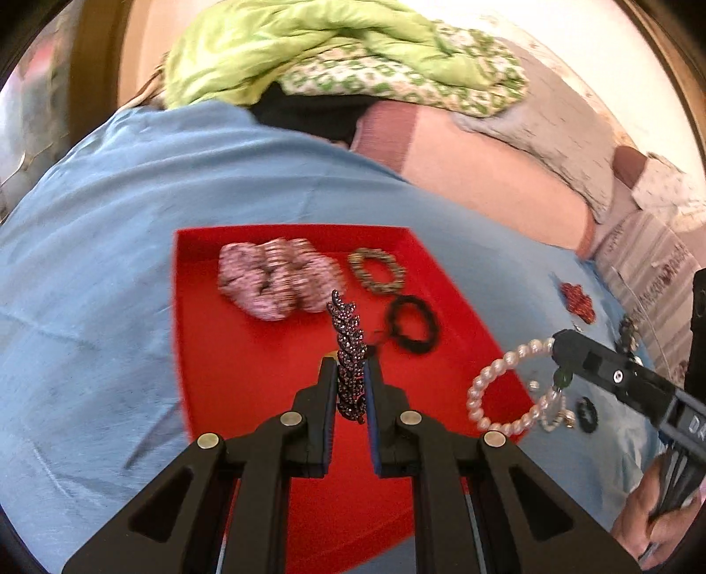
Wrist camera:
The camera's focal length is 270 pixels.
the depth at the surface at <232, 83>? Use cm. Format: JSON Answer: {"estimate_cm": 36.2}
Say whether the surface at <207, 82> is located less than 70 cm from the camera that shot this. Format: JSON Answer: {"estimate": true}
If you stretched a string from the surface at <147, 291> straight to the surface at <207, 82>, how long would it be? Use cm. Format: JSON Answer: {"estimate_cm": 45.0}
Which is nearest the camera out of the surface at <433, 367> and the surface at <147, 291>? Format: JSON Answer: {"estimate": "surface at <147, 291>"}
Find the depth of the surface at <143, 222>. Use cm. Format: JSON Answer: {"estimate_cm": 20.0}
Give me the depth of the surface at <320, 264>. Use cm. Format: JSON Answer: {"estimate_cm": 20.6}
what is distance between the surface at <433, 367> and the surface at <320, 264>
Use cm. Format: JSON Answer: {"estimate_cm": 12.6}
